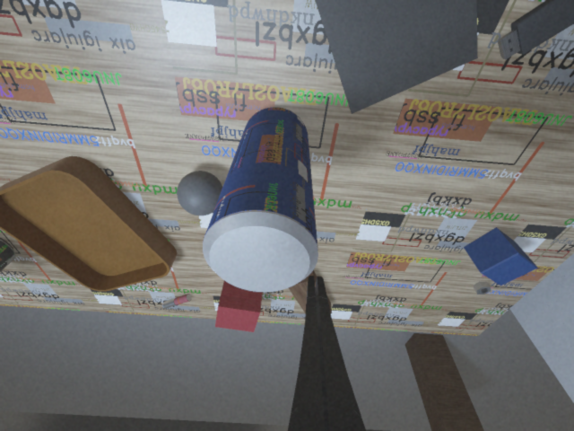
From where the picture was taken, the battery located at column 177, row 301 is about 37 cm away.
From where the picture was taken, the ball located at column 199, row 192 is about 22 cm away.
From where the picture was taken, the tray located at column 84, row 225 is about 29 cm away.
From where the picture was taken, the can located at column 265, row 207 is about 11 cm away.
From where the picture was taken, the plug located at column 536, row 27 is about 16 cm away.
From where the picture was taken, point column 257, row 111 is about 20 cm away.
Looking through the camera, the tile located at column 396, row 43 is about 17 cm away.
